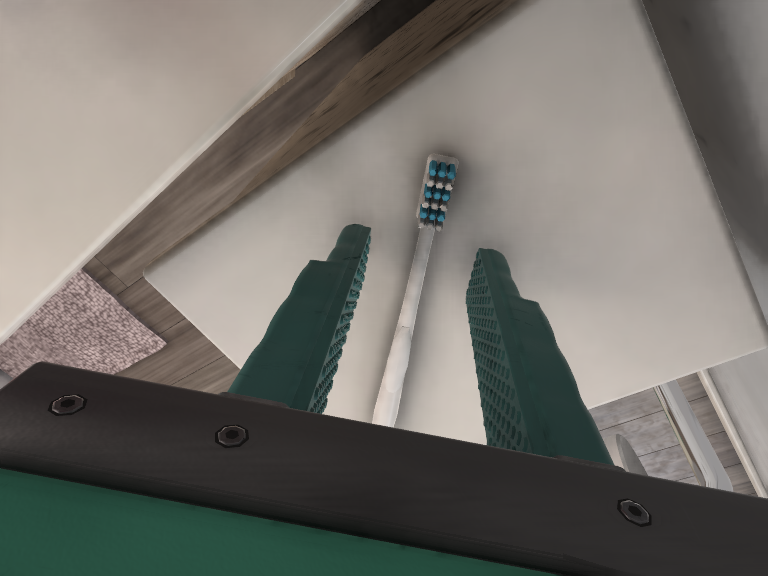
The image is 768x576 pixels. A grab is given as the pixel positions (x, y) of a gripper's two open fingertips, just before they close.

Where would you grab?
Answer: [[394, 178], [478, 194]]

